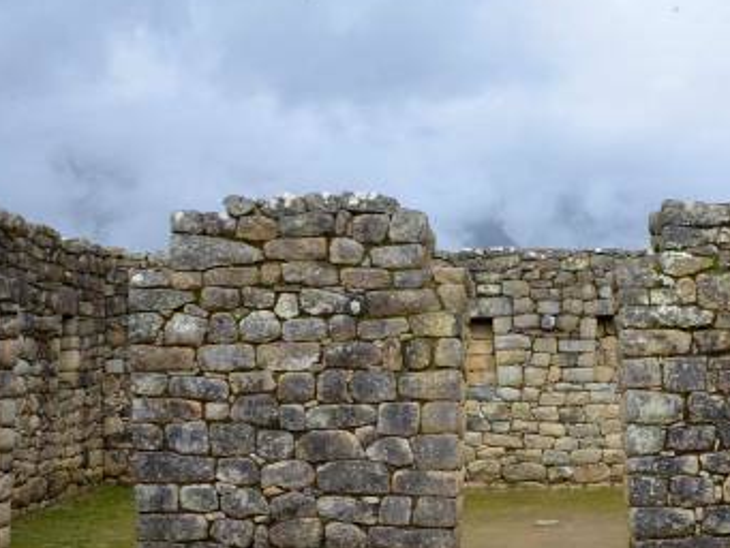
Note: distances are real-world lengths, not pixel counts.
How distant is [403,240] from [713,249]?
3.11m

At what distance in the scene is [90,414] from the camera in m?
19.3

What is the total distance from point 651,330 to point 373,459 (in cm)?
303

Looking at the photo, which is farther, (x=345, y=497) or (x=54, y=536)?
(x=54, y=536)

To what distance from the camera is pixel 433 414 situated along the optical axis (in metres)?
10.0

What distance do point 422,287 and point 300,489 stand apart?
2.33 metres

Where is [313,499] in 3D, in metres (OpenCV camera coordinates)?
(-0.50, 2.24, 10.26)

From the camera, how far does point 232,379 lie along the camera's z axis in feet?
34.8

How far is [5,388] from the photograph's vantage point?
11.8m

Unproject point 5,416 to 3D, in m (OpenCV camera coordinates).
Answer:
(-3.78, 1.57, 11.81)

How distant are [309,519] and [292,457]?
0.64m

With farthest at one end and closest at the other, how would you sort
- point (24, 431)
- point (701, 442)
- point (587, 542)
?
1. point (24, 431)
2. point (587, 542)
3. point (701, 442)

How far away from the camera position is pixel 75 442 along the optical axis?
18674 mm

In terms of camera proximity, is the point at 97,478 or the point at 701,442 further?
the point at 97,478

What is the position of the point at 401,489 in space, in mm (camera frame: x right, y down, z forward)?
(355, 2115, 10034)

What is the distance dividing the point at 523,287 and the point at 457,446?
10124 millimetres

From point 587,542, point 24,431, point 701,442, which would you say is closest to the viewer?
point 701,442

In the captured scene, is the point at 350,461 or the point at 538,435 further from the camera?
the point at 538,435

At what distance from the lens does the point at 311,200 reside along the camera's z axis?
35.2 ft

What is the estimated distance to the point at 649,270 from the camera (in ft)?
32.7

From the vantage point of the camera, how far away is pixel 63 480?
18.1 m

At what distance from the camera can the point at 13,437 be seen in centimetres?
1198

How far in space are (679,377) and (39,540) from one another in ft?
29.8
